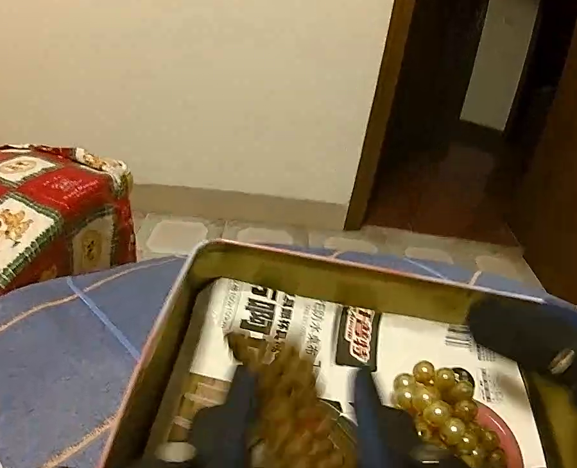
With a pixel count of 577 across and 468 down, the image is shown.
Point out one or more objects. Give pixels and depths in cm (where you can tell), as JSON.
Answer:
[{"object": "bunched brown wooden bead string", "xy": [309, 449]}, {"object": "rectangular gold metal tin", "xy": [334, 276], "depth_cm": 19.9}]

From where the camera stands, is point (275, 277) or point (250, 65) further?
point (250, 65)

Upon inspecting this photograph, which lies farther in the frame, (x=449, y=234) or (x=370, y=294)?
(x=449, y=234)

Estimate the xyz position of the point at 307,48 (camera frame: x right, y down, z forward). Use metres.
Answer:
(0.053, -0.565, 1.103)

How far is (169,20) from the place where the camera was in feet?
3.41

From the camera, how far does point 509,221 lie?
5.424 feet

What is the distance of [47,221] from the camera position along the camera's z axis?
291 millimetres

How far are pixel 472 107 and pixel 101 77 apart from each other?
104.74 inches

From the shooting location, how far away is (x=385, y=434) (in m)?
0.09

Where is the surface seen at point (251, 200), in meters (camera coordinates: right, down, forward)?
(-0.132, -0.119, 1.405)

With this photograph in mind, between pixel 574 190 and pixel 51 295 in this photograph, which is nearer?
pixel 51 295

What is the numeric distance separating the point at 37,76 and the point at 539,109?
322.8 cm

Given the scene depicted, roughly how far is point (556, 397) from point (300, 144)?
119.3 centimetres

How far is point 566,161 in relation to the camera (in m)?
1.25

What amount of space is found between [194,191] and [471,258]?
42.00 inches

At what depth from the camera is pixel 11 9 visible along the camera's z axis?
94.0 cm

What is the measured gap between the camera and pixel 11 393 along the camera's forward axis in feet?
0.48

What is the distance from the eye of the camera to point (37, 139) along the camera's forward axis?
122.1 cm
